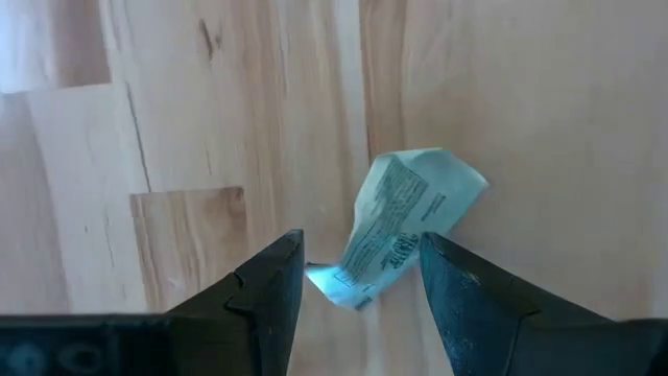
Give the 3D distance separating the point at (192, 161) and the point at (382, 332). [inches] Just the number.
4
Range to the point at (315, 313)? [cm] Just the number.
13
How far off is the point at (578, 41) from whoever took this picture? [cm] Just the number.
11
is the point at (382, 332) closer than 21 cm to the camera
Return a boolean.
true
